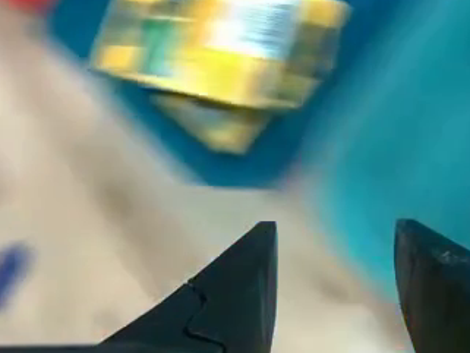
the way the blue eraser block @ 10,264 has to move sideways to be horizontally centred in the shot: right.
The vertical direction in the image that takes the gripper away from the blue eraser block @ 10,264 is up.
